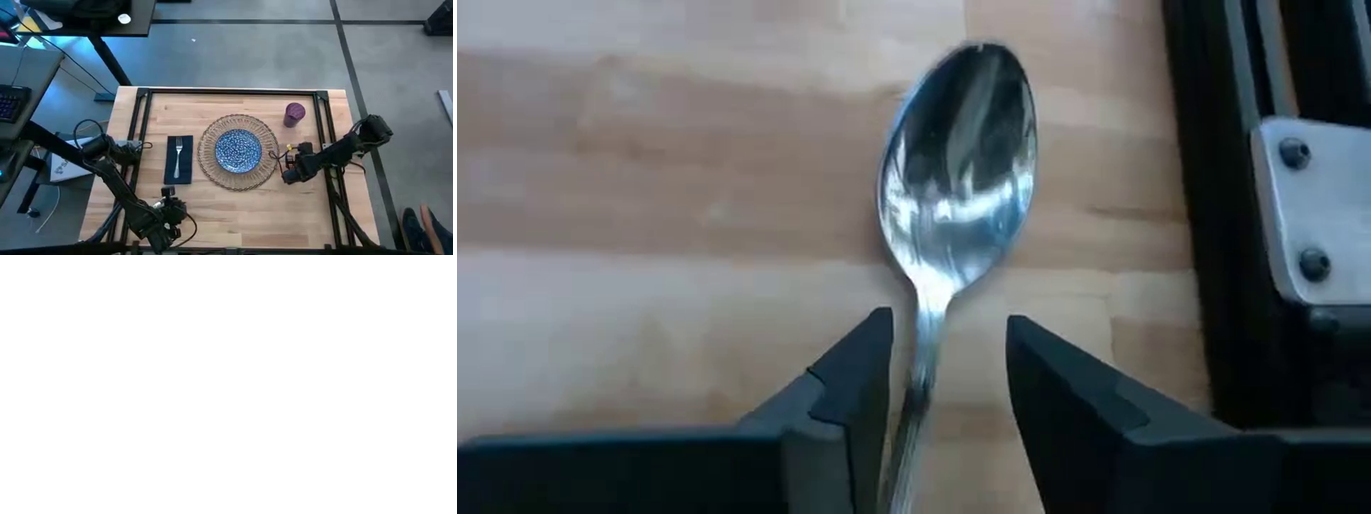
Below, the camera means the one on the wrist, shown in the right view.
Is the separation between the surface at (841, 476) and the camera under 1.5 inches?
no
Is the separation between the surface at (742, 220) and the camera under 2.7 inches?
no
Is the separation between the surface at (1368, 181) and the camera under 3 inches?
no
